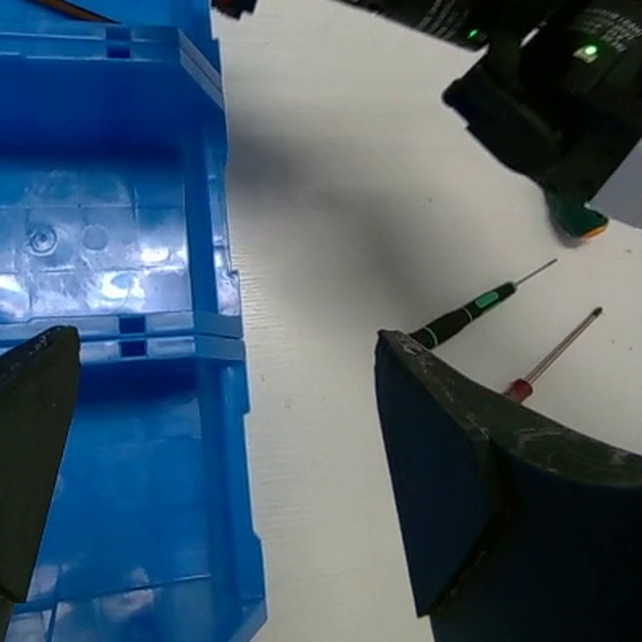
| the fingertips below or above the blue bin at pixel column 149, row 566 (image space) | above |
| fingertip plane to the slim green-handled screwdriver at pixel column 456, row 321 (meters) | 0.18 |
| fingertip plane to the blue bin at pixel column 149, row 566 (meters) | 0.02 |
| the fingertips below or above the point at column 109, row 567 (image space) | above |
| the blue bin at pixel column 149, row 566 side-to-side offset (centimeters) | 5 to the left |
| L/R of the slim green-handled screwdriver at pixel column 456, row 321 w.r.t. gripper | right |
